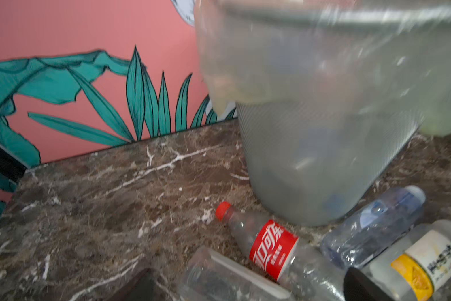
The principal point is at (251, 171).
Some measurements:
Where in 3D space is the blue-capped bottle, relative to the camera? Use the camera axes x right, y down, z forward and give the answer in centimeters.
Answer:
(13.7, 9.5, 25.4)
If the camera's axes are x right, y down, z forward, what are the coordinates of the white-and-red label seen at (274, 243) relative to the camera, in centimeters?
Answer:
(3.6, 9.2, 25.1)
